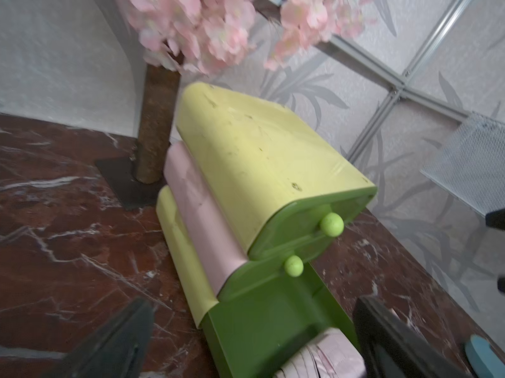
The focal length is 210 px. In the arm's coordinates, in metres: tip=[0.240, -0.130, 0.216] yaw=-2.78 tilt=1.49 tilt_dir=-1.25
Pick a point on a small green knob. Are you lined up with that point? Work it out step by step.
Small green knob: pixel (332, 223)
Going straight down, the gripper lands: below the picture
Error right in the picture ≈ 0.096 m
Error up in the picture ≈ 0.111 m
Picture right, in the arm's axes = (cos(yaw), sin(yaw)) = (cos(-2.78), sin(-2.78)) = (-0.935, -0.354)
Picture up, in the arm's axes = (-sin(yaw), cos(yaw)) = (0.354, -0.935)
Move = error right × picture right + error up × picture up = 0.096 × (-0.935, -0.354) + 0.111 × (0.354, -0.935) = (-0.050, -0.138) m
New position = tip + move = (0.240, -0.130) + (-0.050, -0.138) = (0.190, -0.268) m
Distance to move = √((-0.050)² + (-0.138)²) = 0.147 m
Lined up (within 0.02 m)? 0.147 ≥ 0.02, so no
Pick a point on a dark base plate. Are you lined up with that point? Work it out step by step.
Dark base plate: pixel (137, 194)
Going straight down, the gripper lands: below the picture
Error right in the picture ≈ -0.146 m
Error up in the picture ≈ 0.272 m
Picture right, in the arm's axes = (cos(yaw), sin(yaw)) = (cos(-2.78), sin(-2.78)) = (-0.935, -0.354)
Picture up, in the arm's axes = (-sin(yaw), cos(yaw)) = (0.354, -0.935)
Move = error right × picture right + error up × picture up = -0.146 × (-0.935, -0.354) + 0.272 × (0.354, -0.935) = (0.233, -0.203) m
New position = tip + move = (0.240, -0.130) + (0.233, -0.203) = (0.473, -0.333) m
Distance to move = √(0.233² + (-0.203)²) = 0.309 m
Lined up (within 0.02 m)? 0.309 ≥ 0.02, so no
